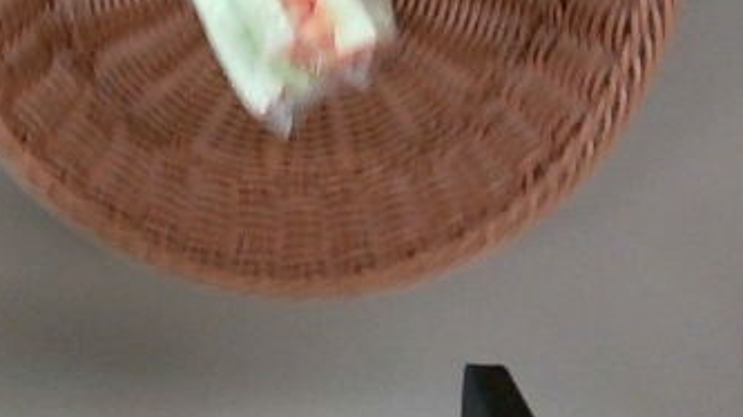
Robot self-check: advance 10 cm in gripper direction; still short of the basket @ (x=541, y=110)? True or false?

True

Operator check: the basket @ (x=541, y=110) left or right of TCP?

Right

